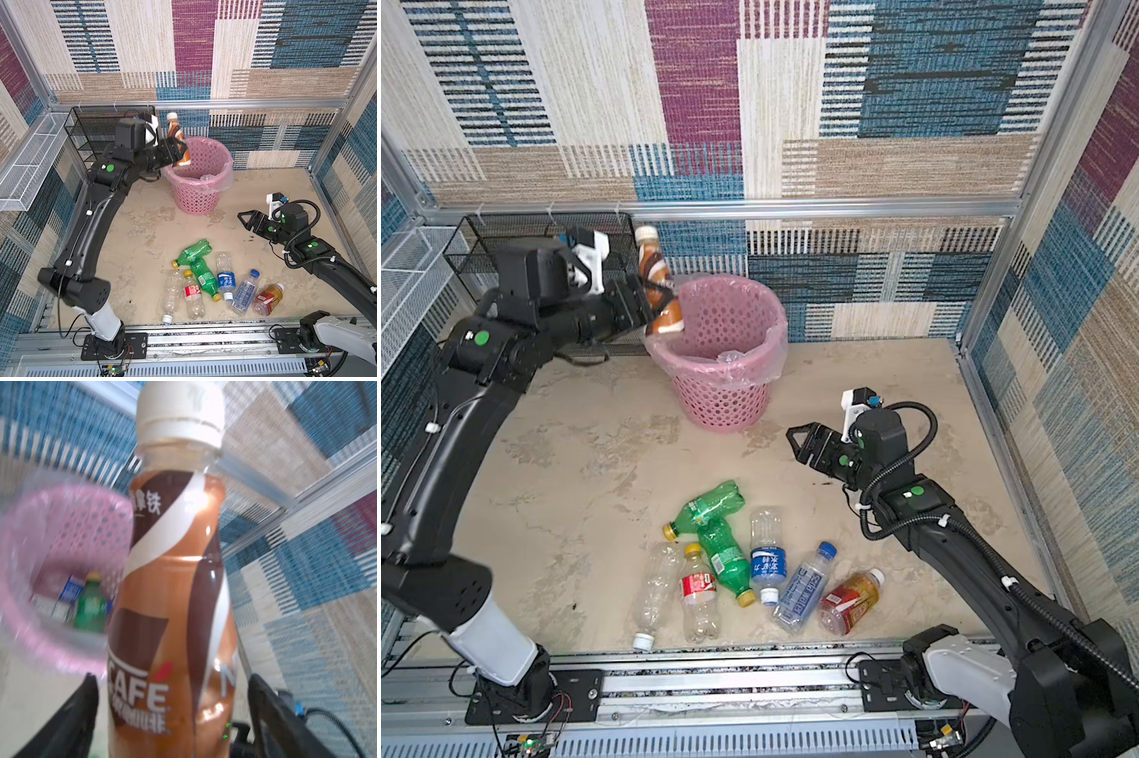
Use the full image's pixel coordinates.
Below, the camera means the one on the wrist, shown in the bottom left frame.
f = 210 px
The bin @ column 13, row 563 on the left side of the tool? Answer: Yes.
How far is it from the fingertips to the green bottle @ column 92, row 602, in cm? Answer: About 37 cm.
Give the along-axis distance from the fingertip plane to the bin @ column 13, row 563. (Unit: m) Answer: About 0.15 m.
